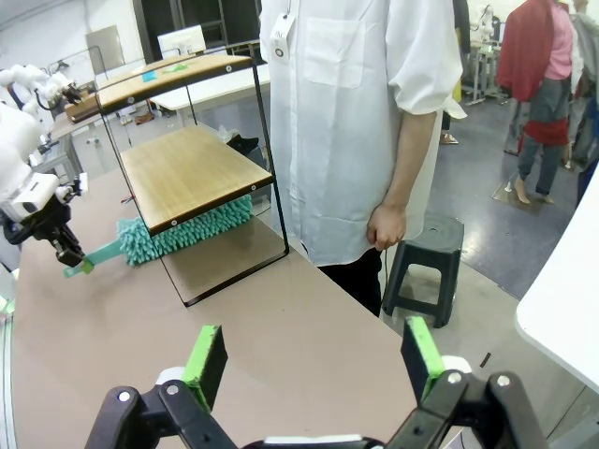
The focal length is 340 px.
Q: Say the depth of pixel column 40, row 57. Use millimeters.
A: 4073 mm.
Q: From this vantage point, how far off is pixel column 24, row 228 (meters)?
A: 0.440 m.
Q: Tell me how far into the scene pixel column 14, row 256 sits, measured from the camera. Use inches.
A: 73.7 in.
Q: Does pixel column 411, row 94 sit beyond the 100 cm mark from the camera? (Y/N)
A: N.
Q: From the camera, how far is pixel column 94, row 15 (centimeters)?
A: 443.8 cm.
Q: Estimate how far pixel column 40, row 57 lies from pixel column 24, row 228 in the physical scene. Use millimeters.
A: 6277 mm.
